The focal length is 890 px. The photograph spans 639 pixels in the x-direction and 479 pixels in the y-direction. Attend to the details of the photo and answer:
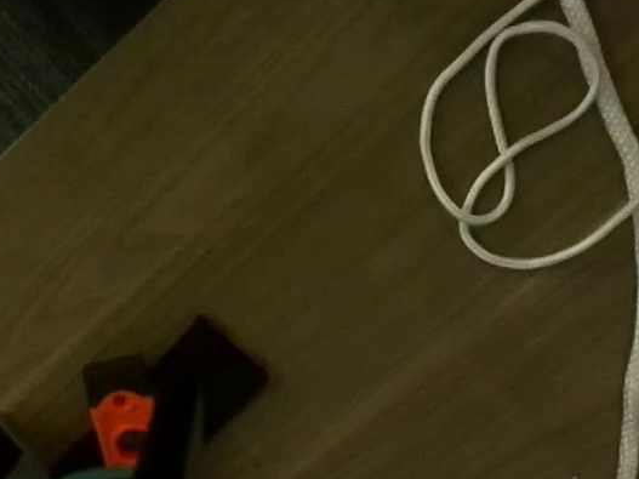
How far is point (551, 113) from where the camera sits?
579 millimetres

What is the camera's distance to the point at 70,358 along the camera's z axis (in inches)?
23.79

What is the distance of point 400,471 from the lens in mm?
628

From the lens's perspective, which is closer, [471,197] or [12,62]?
[471,197]

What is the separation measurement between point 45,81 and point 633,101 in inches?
34.46

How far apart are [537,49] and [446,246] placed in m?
0.136

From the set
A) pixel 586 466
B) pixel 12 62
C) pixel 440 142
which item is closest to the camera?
pixel 440 142

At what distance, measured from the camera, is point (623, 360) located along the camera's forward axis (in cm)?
61.6

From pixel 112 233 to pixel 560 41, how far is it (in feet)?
1.022

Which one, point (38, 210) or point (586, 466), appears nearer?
point (38, 210)

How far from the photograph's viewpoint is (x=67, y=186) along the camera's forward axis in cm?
58.0

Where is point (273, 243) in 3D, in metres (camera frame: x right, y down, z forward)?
(-0.031, 0.003, 0.591)

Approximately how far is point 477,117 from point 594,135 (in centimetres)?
7.7

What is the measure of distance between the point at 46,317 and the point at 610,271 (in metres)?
0.381

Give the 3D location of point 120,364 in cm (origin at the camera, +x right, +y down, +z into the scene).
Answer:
(-13.0, 8.2, 57.1)

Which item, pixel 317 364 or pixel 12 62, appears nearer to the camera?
pixel 317 364

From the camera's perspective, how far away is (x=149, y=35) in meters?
0.562

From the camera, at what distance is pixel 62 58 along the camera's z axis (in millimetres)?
1220

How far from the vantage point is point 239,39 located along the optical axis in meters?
0.564

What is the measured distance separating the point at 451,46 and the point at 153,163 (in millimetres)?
203

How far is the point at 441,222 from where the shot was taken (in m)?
0.591

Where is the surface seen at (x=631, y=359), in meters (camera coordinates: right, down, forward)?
(0.209, 0.082, 0.607)

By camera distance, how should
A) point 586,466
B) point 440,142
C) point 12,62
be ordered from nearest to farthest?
point 440,142 < point 586,466 < point 12,62
